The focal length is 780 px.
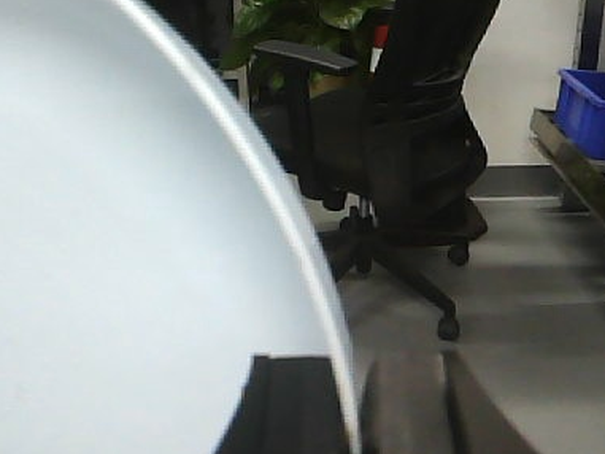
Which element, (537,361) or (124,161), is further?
(537,361)

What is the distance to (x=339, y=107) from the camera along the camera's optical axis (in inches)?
81.71

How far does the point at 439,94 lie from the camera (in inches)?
70.45

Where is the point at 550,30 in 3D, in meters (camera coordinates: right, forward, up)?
(0.752, 2.332, 0.598)

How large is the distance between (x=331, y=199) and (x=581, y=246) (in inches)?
31.50

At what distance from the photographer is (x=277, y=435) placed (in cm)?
8.9

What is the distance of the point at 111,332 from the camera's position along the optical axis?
0.473 feet

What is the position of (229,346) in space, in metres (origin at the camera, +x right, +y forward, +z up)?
(-0.013, 0.137, -0.021)

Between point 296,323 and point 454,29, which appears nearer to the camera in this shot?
point 296,323

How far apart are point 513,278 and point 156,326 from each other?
2.121 meters

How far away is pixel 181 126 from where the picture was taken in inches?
5.17

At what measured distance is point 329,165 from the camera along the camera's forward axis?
1.808 meters

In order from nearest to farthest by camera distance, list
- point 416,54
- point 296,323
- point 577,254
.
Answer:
1. point 296,323
2. point 416,54
3. point 577,254

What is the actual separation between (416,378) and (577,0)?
2.441m

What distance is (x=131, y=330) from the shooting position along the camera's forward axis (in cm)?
14.3

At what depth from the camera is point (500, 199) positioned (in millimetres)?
2595

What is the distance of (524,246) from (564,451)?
2.754 feet
